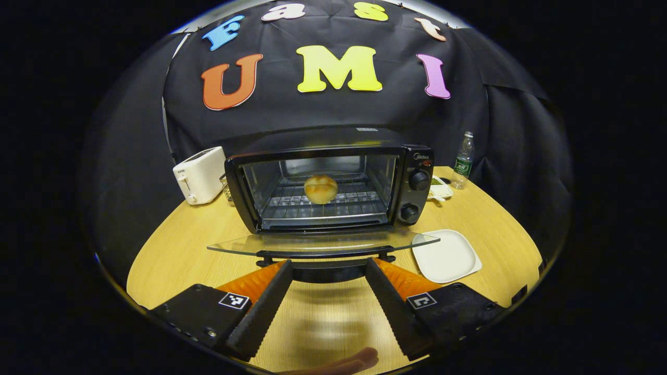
[request] The bottle stays where it is. Does the bread roll need to be moved left or right to reach it?
[reply] right
[request] I need to know whether the bread roll is narrow enough for fingers that open to 110 mm. Is it? Return a boolean.
[reply] true
